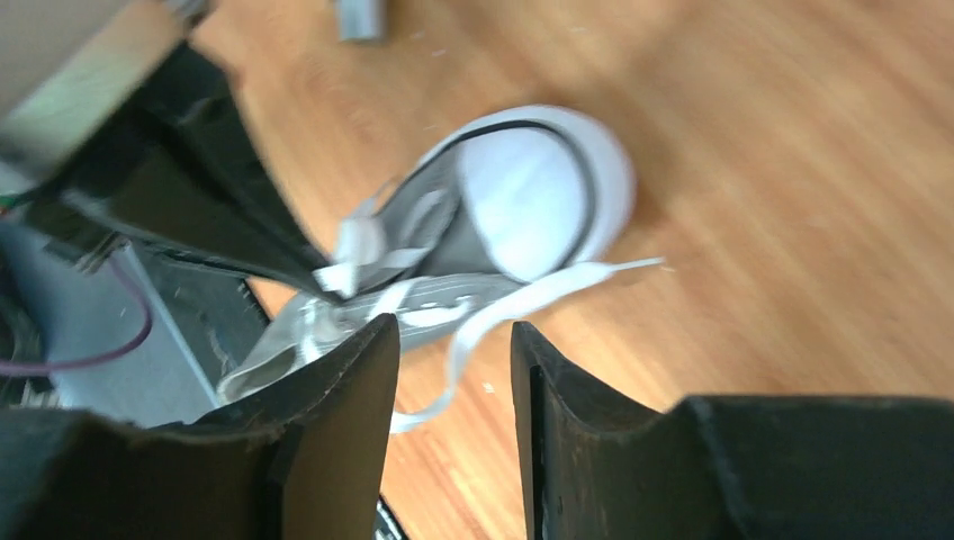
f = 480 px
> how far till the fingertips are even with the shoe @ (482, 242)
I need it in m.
0.055 metres
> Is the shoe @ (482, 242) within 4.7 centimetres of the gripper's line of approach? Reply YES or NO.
YES
